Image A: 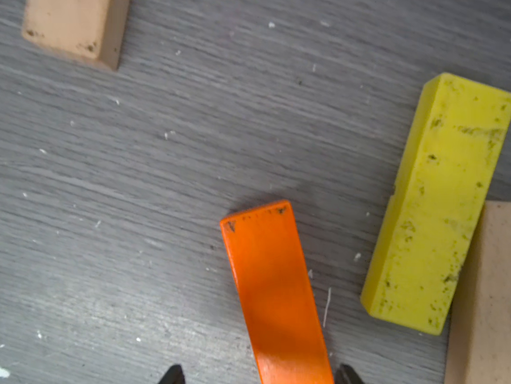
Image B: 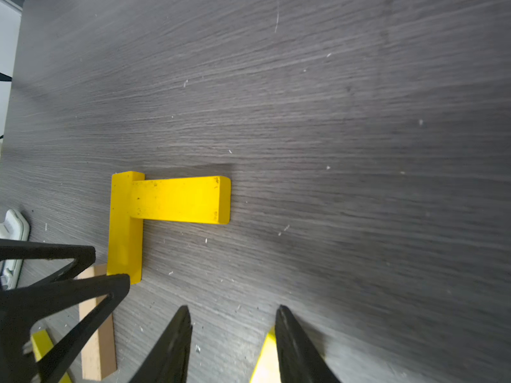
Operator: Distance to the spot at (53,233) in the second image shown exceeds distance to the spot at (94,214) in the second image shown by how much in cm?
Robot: ~3.9 cm
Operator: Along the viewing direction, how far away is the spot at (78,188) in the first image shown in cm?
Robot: ~13.5 cm
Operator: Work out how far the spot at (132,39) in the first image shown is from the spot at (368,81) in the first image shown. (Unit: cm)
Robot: ~10.0 cm
